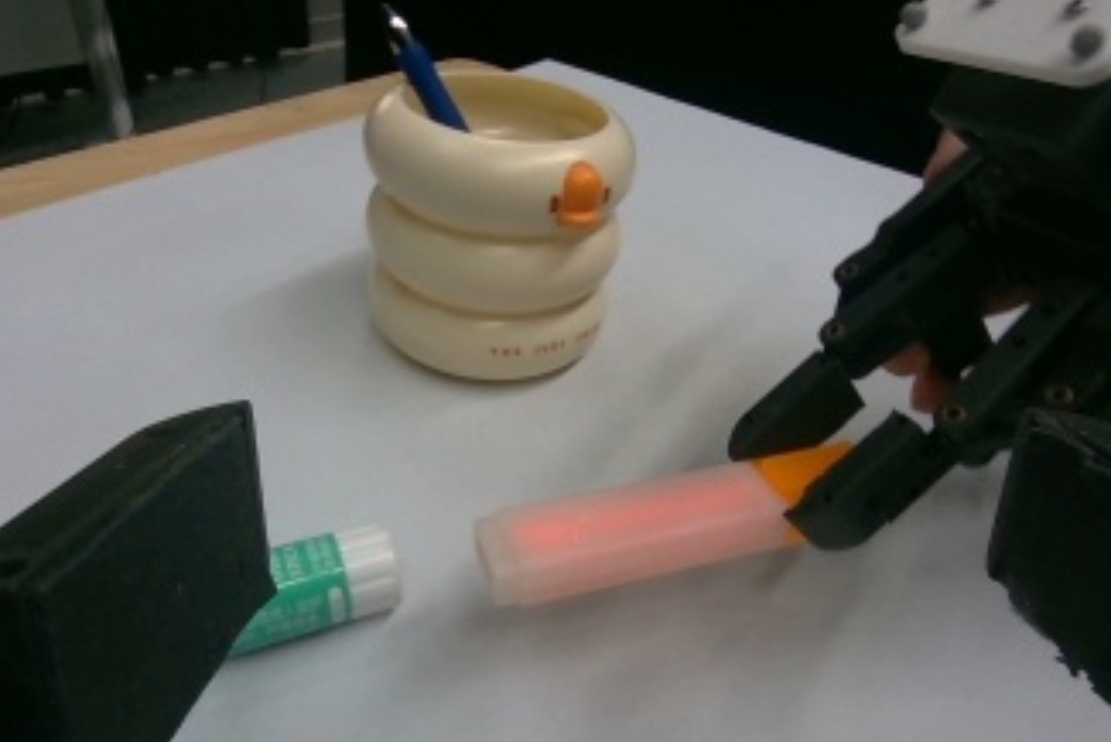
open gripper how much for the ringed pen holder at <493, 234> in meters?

Around 0.10 m

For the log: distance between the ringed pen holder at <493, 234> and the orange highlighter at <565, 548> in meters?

Around 0.13 m

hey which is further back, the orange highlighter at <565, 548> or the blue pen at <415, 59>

The blue pen

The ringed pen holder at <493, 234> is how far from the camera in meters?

Around 0.26 m

